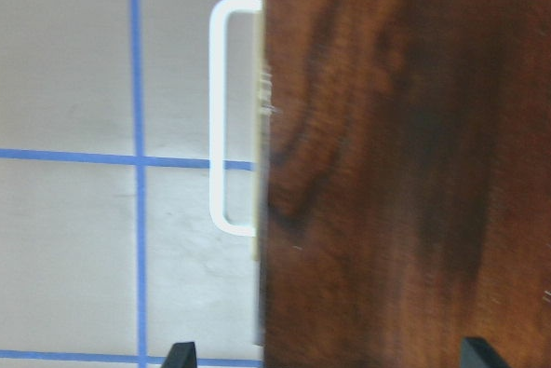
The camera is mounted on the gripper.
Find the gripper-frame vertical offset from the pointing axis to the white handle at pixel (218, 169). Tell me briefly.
It's 0.049 m up in the gripper's frame.
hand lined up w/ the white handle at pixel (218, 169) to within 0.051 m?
no
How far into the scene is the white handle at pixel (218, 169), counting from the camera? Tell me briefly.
Close to 0.479 m.
